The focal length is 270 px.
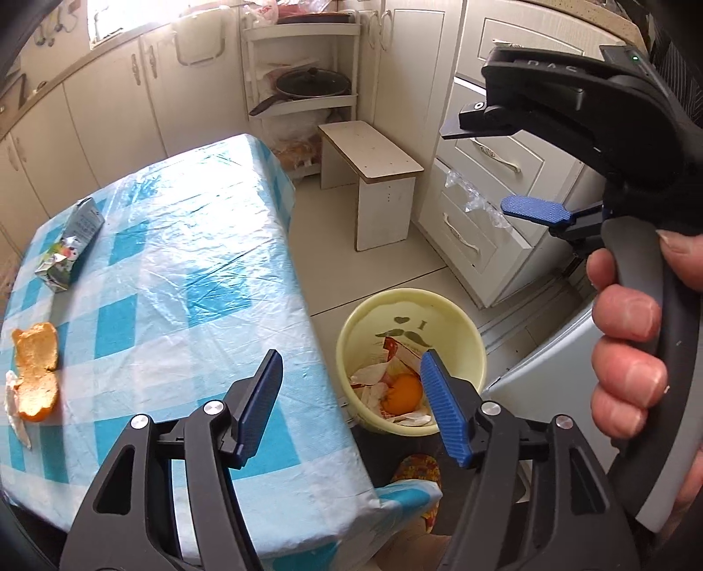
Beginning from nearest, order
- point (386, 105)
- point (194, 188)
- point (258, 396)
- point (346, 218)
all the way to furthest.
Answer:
point (258, 396)
point (194, 188)
point (386, 105)
point (346, 218)

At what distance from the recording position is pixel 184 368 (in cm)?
15.4

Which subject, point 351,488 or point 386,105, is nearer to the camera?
point 351,488

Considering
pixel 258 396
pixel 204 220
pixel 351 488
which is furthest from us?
pixel 204 220

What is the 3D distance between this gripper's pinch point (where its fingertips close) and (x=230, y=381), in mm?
82

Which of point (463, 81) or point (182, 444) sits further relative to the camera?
point (463, 81)

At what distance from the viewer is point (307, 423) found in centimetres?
13.8

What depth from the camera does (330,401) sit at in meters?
0.148

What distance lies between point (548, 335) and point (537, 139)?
59.5 centimetres

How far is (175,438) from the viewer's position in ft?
0.205

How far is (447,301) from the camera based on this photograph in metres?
0.394

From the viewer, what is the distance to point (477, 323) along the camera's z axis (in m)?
0.669

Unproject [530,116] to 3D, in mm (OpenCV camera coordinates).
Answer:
(82, -77, 84)

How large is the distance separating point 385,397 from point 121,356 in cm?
42.5

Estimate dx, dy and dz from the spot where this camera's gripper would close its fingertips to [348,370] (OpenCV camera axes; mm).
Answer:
(-2, 103, 293)

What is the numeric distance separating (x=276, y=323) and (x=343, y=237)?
0.665 meters

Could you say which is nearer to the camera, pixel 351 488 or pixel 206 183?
pixel 351 488

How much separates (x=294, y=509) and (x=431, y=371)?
0.105 meters

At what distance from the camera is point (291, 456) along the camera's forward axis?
125mm

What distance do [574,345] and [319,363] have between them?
1.067 feet

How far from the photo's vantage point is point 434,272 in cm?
76.0

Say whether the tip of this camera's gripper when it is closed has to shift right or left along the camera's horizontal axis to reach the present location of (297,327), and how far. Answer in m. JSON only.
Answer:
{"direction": "left", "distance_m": 0.035}

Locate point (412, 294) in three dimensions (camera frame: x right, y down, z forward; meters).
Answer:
(0.096, 0.015, 0.408)

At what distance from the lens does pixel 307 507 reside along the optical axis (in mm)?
106

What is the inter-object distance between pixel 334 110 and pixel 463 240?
678 millimetres

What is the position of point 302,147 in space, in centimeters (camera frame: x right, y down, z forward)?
(-16.7, -48.7, 86.3)

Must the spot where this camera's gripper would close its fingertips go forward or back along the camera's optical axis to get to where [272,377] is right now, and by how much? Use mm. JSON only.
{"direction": "back", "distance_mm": 28}
